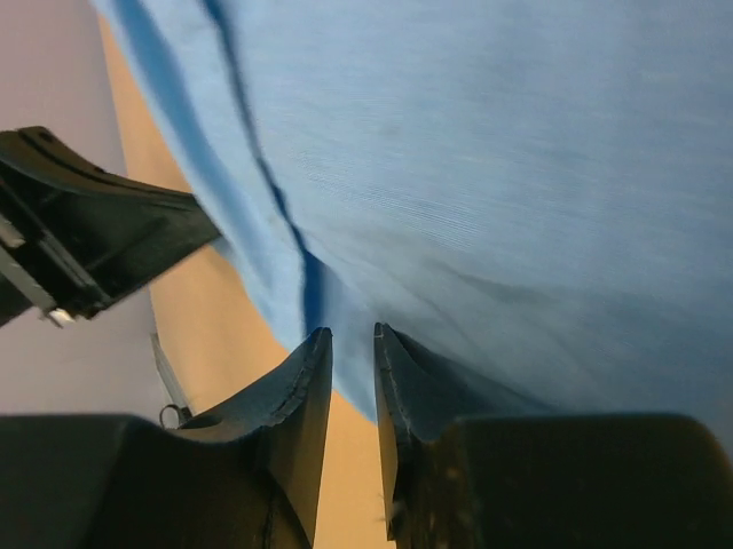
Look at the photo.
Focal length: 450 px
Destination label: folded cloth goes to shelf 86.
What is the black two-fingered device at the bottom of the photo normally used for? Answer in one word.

Gripping

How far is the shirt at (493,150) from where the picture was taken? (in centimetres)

Maybe 9.1 cm.

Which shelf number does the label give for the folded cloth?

Shelf 86

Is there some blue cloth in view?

Yes, there is.

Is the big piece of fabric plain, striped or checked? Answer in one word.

Plain

